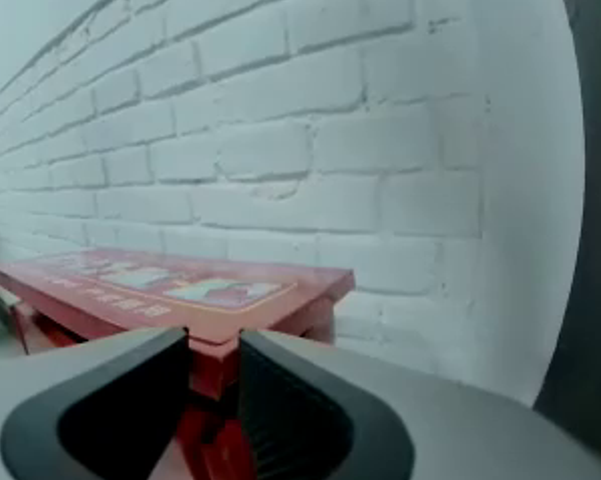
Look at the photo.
Comparing how far the spot at (469, 43) and the spot at (202, 115) are from the camera, the nearer is the spot at (469, 43).
From where the picture was taken, the spot at (159, 145) is about 372 mm away.
The spot at (294, 250) lies at roughly 352 mm from the camera.
